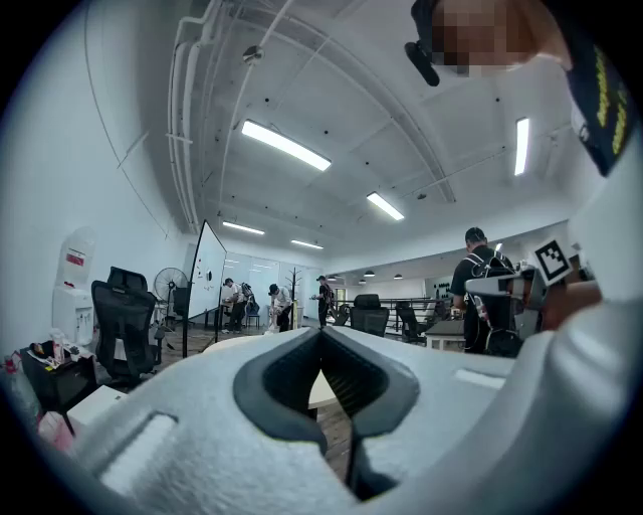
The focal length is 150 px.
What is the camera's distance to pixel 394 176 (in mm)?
3045

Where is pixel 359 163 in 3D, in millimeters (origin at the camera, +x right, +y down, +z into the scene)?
(785, -1849, 2815)

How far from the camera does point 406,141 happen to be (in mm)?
2140

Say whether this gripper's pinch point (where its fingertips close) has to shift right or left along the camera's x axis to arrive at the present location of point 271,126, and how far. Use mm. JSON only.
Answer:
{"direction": "left", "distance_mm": 829}

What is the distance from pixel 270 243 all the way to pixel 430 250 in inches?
208.23

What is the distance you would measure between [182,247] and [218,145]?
3260mm

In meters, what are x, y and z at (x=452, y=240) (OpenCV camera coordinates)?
(3.370, -0.317, 3.177)

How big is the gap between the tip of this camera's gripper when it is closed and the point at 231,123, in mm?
2346

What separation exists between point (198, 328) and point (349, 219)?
5.565 m

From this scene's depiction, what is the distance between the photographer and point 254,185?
3.552 meters

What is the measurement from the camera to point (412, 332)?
2658 mm

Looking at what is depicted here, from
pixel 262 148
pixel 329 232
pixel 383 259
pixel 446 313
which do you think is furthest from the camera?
pixel 329 232

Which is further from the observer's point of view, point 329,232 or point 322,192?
point 329,232

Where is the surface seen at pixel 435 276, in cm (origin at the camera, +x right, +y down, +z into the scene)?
(350.0, 70.0, 398.4)

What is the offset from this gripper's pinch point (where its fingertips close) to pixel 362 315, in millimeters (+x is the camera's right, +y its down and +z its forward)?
(511, 730, 1693)

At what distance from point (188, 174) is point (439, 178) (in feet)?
15.766

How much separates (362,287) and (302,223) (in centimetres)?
335.8

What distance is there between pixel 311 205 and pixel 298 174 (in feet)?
4.282

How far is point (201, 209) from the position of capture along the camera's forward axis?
12.427 feet

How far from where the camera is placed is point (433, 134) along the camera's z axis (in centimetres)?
172.3

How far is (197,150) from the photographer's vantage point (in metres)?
2.119

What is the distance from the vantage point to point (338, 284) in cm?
610.8

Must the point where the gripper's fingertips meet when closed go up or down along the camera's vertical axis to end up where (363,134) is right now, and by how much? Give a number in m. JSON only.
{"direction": "up", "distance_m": 2.082}

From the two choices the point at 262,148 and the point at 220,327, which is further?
the point at 220,327

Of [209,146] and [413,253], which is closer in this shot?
[209,146]

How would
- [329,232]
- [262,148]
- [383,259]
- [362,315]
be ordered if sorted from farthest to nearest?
[329,232] → [383,259] → [262,148] → [362,315]

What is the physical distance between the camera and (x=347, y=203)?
425.6cm
